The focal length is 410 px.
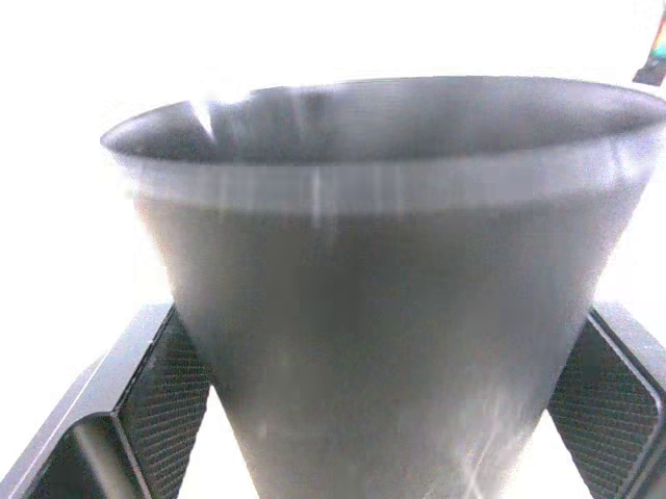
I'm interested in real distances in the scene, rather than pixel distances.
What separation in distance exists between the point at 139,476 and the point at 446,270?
2.10 inches

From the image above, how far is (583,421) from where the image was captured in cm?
7.0

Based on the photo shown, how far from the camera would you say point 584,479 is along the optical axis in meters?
0.069

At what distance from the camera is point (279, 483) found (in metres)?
0.069

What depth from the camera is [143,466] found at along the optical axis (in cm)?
6.1

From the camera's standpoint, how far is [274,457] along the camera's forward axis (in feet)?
0.216

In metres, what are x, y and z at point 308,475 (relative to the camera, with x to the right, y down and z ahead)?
(-0.004, 0.036, 0.065)

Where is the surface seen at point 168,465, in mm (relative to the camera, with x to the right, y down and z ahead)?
(-28, 36, 68)

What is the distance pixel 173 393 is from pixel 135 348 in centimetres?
1.1

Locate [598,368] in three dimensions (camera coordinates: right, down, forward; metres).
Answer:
(0.042, 0.019, 0.065)

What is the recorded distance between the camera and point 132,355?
6.2 centimetres

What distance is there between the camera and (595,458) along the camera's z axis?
0.221 ft

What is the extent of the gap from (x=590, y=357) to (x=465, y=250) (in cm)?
4.1

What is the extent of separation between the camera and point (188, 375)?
0.241 feet

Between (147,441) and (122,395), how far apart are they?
11 millimetres

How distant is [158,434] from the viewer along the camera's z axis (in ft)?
0.215
